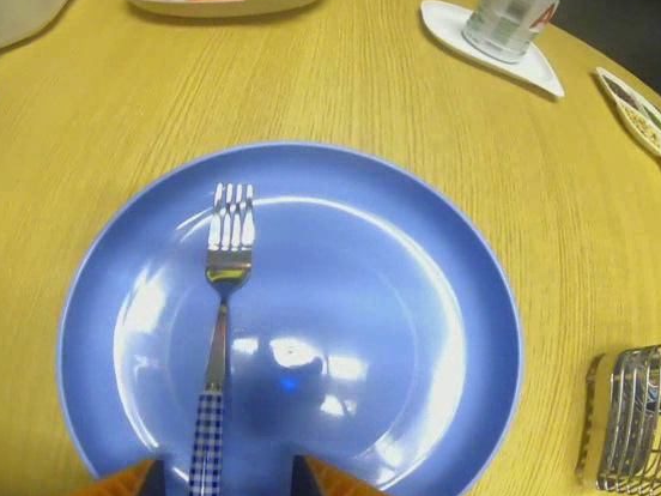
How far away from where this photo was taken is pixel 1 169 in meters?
0.192

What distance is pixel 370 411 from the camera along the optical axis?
0.164 m

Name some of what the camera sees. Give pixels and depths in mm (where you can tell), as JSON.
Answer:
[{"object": "wire cutlery holder", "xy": [654, 417]}, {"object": "blue plate", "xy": [414, 344], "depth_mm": 180}, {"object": "white coaster", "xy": [540, 72]}, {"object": "small patterned dish", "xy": [644, 124]}, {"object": "fork", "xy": [216, 368], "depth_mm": 149}]

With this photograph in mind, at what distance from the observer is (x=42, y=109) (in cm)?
21.7

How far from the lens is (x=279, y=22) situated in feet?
0.932

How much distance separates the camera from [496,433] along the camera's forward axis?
0.148 metres

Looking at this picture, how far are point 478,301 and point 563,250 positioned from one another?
97 mm

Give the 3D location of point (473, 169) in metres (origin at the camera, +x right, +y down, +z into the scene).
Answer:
(0.093, -0.060, 0.238)

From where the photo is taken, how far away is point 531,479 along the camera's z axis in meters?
0.166

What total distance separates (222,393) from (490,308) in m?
0.132

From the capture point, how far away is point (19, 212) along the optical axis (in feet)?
0.595

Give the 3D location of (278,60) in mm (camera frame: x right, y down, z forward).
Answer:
(-28, -159, 257)

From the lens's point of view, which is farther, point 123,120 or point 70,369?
point 123,120

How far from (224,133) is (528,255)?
0.198m

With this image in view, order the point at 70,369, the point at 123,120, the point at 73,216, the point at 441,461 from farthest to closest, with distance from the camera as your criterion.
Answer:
the point at 123,120, the point at 73,216, the point at 441,461, the point at 70,369

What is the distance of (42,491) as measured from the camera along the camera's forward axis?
0.120 metres

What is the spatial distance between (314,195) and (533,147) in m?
0.185

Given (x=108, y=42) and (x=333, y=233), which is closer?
(x=333, y=233)
